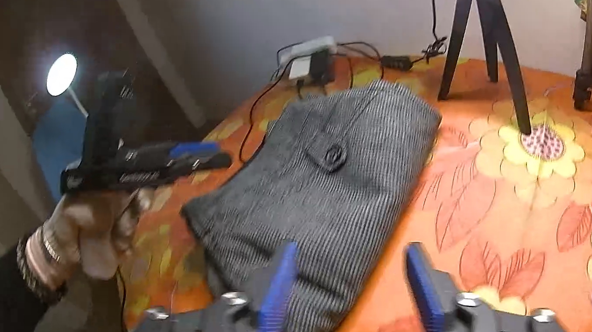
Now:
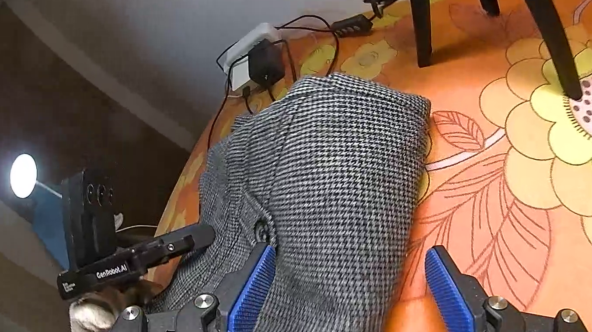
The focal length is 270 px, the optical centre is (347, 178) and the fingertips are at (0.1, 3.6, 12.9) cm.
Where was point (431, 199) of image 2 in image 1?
[431, 165]
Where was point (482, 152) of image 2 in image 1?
[464, 149]
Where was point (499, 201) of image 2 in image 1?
[470, 171]
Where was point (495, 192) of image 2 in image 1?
[468, 167]
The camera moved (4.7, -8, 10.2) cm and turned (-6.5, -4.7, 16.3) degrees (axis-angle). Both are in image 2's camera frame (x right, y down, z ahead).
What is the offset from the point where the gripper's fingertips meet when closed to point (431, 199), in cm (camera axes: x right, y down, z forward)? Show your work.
Same point in image 1: (431, 165)
Lens distortion: small
Without the rotation = (431, 165) rotated by (6.5, 4.7, -16.3) degrees = (446, 106)
Shift in y = 106 − 199 = -93 px
Pixels from centre = 106 − 178 = -72 px
Depth = (focal length × move down − pixels from centre × move ahead) / shift = (270 × (-8) − (-72) × 10.2) / (-93) = (-2160 − (-734.4)) / (-93) = -1425.6 / (-93) = 15.3 cm
Right of the camera = (x − centre x) × depth / focal length = (431 − 347) × 15.3 / 270 = 4.8 cm
Down from the camera = (y − centre y) × depth / focal length = (199 − 178) × 15.3 / 270 = 1.2 cm
From the fingertips = (right, down, depth) − fingertips = (4.8, 1.2, 15.3) − (0.1, 3.6, 12.9) = (4.7, -2.4, 2.4) cm
Between the fingers? no
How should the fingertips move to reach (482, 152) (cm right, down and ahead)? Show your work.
Same point in image 1: (464, 149)
Lens distortion: too large to triangulate
Depth by eye ≈ 14.2 cm
Right of the camera ≈ 7.8 cm
Down from the camera ≈ -1.5 cm
From the fingertips = (right, down, depth) − fingertips = (7.8, -1.5, 14.2) − (0.1, 3.6, 12.9) = (7.7, -5.1, 1.3) cm
Between the fingers? no
